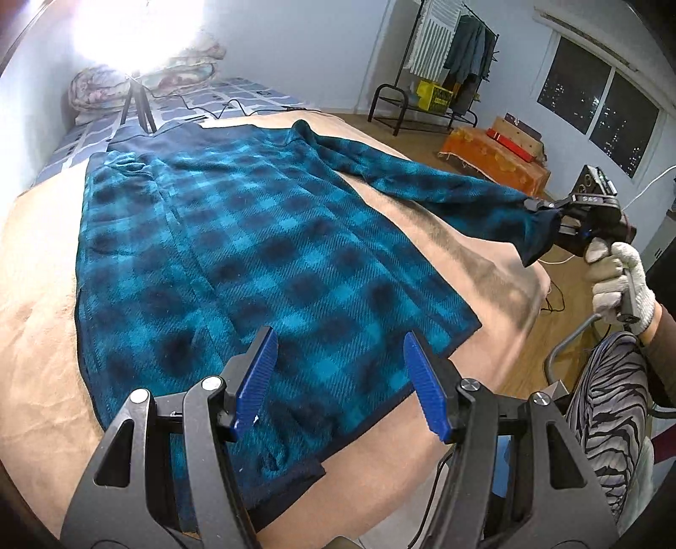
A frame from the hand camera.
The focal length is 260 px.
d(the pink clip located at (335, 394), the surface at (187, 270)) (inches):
pink clip not visible
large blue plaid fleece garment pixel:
(237, 237)
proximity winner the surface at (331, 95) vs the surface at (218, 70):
surface at (218, 70)
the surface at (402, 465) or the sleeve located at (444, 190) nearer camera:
surface at (402, 465)
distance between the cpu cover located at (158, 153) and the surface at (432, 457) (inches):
not visible
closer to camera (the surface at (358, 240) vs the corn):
not visible
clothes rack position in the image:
(402, 105)
